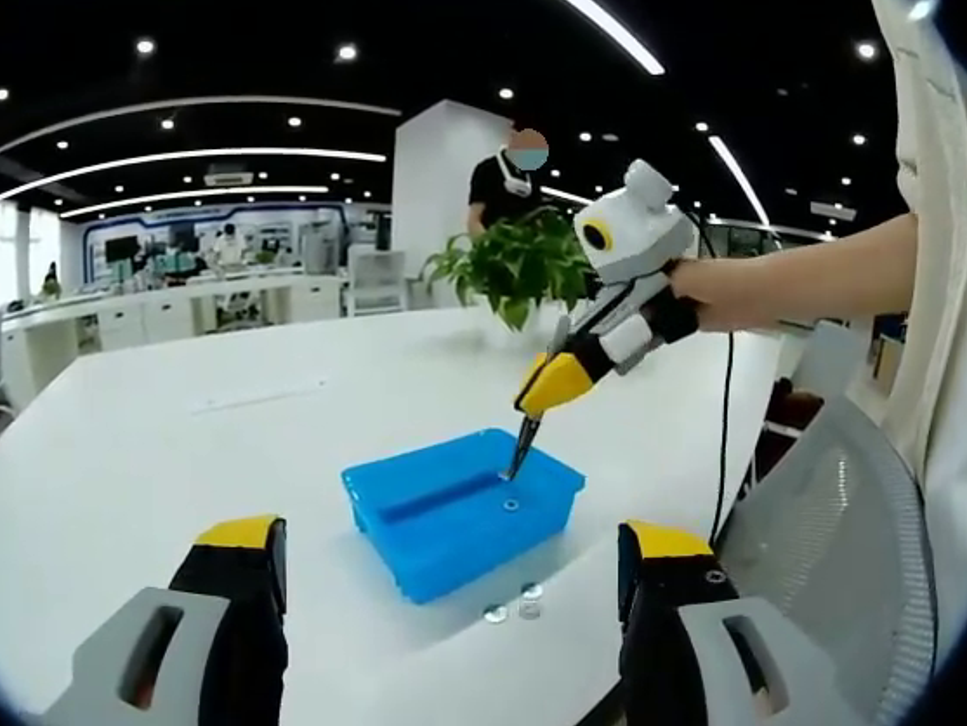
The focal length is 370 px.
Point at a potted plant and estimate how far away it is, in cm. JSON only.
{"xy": [526, 263], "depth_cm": 73.5}
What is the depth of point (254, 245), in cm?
454.2
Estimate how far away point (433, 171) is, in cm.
313.8
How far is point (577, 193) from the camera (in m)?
4.64
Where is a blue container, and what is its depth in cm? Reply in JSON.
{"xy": [438, 509], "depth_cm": 30.7}
